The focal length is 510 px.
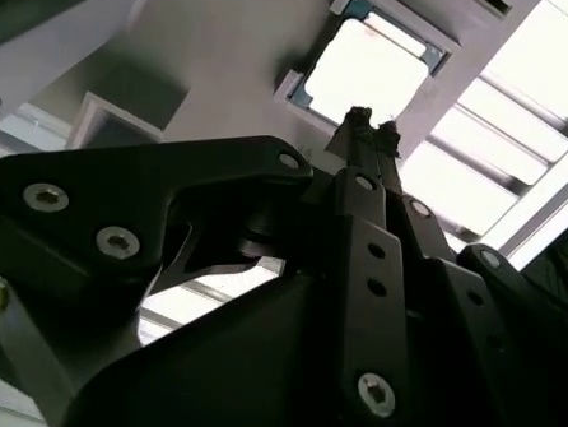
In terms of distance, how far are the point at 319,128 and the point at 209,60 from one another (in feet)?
0.197

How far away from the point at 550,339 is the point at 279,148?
69 mm

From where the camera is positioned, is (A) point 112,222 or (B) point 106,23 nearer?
(A) point 112,222

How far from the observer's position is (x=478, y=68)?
0.219 metres

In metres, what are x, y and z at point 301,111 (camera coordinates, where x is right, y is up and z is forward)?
(0.008, 0.046, 0.228)

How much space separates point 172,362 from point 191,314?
27.8 centimetres

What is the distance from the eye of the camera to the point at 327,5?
0.210 m

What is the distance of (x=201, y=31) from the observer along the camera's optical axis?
8.71 inches

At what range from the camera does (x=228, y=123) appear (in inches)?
9.69

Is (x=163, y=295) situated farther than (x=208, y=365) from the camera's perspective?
Yes

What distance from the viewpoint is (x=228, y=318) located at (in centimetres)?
7.6

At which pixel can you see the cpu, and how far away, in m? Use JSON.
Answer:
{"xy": [372, 70], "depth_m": 0.210}

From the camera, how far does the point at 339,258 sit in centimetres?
8.7

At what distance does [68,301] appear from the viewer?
0.241ft

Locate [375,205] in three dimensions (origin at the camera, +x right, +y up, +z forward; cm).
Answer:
(2.1, 0.2, 11.4)

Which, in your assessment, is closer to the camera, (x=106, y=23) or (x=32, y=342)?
(x=32, y=342)

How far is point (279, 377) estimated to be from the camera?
6.9 centimetres

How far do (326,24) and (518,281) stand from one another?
146mm
